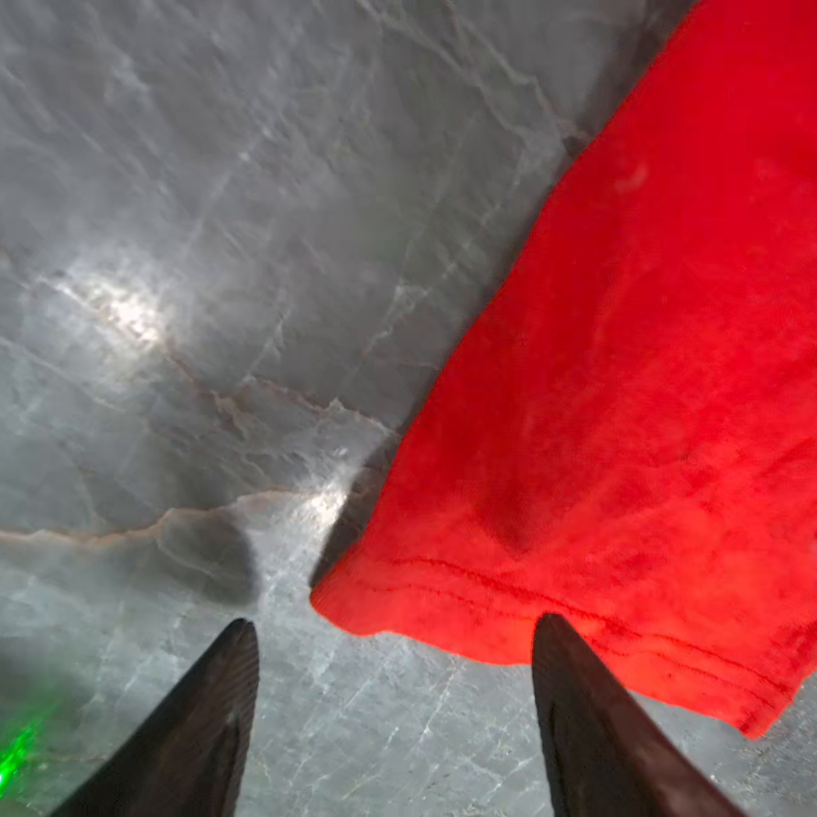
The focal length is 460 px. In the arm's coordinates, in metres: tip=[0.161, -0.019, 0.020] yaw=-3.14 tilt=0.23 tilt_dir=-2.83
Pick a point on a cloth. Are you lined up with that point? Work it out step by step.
Cloth: at (745, 384)
Going straight down, the gripper lands at: (379, 598)
Gap right in the picture ≈ 0.085 m
Gap up in the picture ≈ 0.044 m
Picture right, in the arm's axes = (cos(yaw), sin(yaw)) = (cos(-3.14), sin(-3.14)) = (-1.000, -0.002)
Picture up, in the arm's axes = (-sin(yaw), cos(yaw)) = (0.002, -1.000)
Move = gap right · picture right + gap up · picture up = 0.085 · (-1.000, -0.002) + 0.044 · (0.002, -1.000) = (-0.085, -0.044) m
Target = tip + move = (0.161, -0.019) + (-0.085, -0.044) = (0.076, -0.063) m
Length of the move = √((-0.085)² + (-0.044)²) = 0.096 m
Lined up (within 0.02 m)? 0.096 ≥ 0.02, so no
